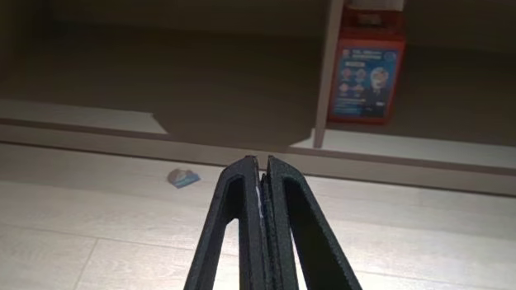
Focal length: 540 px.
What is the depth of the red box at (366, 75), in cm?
111.4
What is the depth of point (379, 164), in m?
1.102
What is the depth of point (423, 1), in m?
1.338
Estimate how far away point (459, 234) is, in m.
1.029
